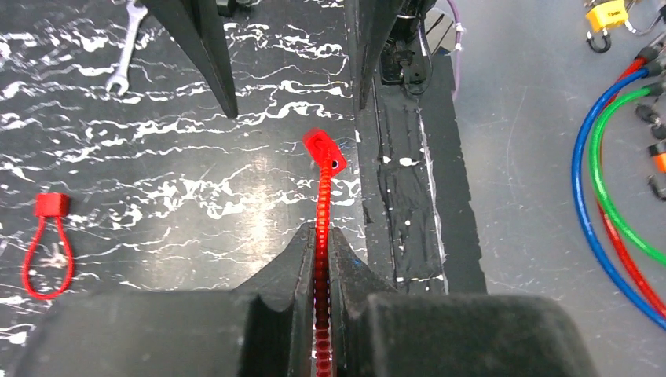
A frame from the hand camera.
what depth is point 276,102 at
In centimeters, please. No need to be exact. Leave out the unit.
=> 52
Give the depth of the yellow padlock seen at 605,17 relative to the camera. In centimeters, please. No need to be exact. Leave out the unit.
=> 55
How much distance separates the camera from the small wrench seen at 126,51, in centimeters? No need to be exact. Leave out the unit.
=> 54
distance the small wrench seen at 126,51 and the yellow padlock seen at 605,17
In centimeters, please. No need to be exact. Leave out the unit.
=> 78
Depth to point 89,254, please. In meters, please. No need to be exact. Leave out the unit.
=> 0.45
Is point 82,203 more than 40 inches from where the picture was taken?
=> no
